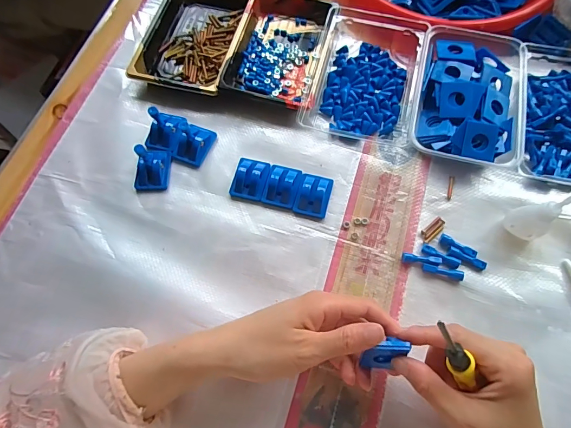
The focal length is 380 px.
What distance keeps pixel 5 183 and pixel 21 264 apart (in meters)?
0.10

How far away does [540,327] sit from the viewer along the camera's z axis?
33.2cm

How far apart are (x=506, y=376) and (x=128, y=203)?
0.37m

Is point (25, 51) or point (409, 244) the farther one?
point (25, 51)

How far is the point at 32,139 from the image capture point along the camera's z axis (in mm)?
441

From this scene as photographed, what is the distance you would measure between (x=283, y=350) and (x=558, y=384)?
0.25m

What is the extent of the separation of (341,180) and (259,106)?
0.13 metres

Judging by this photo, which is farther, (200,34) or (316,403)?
(200,34)

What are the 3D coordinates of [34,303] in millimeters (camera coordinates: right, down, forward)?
(-230, 82, 374)

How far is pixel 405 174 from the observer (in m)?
0.39

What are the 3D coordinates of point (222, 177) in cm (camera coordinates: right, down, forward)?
(-6.4, -4.1, 40.8)

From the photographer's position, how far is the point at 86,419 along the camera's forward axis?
10.50 inches

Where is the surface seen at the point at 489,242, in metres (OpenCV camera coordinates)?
(0.205, 0.028, 0.363)

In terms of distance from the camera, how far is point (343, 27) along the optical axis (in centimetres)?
46.8

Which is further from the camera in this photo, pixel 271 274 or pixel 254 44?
pixel 254 44

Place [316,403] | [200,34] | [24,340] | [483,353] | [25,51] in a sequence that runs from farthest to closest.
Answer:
[25,51], [200,34], [24,340], [316,403], [483,353]

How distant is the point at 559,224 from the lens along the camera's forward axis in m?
0.36

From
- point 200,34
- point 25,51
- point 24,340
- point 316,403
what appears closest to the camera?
point 316,403

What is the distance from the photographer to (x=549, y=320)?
33.3 centimetres

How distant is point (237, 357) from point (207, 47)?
0.36 meters

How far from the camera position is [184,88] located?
1.477 ft

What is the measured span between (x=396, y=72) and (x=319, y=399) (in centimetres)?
35.8

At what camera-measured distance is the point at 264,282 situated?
14.55 inches
